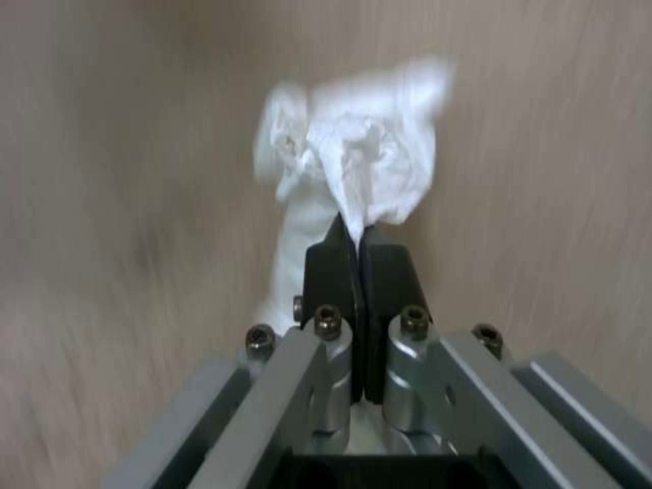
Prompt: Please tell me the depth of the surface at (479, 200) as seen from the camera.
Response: About 16.8 cm from the camera.

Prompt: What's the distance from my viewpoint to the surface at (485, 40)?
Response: 18.7 cm from the camera.

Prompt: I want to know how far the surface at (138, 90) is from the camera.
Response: It's roughly 19.5 cm from the lens.

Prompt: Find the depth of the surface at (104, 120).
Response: Around 19.2 cm.

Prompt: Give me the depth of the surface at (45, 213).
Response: Approximately 18.4 cm.

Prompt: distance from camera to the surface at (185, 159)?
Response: I'd estimate 18.4 cm.

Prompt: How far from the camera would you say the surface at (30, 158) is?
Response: The camera is 19.0 cm from the surface at (30, 158).

